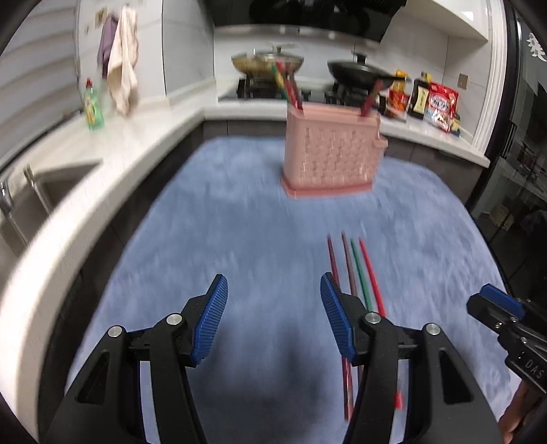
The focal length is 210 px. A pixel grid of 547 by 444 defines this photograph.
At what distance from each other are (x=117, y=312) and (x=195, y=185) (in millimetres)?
260

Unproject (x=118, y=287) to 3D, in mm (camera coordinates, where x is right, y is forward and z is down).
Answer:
(-201, 214, 85)

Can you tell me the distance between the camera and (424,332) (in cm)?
6.1

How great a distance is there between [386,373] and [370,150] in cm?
35.4

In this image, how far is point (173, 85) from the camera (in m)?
0.614

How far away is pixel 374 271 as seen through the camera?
0.848ft

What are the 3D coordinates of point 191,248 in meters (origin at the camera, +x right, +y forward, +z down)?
(-0.110, 0.271, 0.035)

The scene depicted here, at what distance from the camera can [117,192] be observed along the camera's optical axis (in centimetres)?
29.0

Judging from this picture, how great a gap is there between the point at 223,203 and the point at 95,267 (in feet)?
0.790

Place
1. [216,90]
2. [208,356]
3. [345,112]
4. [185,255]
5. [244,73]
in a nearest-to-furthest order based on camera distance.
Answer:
[208,356] < [185,255] < [345,112] < [244,73] < [216,90]

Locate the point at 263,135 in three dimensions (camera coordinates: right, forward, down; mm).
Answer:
(-34, 693, -299)

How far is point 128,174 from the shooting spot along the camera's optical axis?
0.313 m

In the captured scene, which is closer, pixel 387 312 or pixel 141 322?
pixel 141 322

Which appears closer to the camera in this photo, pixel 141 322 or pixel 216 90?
pixel 141 322

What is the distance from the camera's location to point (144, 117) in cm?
57.5

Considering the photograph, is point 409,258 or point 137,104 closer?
point 409,258

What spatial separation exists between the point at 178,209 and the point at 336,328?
309mm

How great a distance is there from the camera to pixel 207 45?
31.48 inches

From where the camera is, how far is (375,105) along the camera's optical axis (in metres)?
0.781

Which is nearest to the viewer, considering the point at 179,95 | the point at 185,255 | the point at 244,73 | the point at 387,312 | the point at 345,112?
the point at 387,312

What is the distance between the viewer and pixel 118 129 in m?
0.514

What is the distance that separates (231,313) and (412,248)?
0.285m

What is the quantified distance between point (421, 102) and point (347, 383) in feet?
3.882
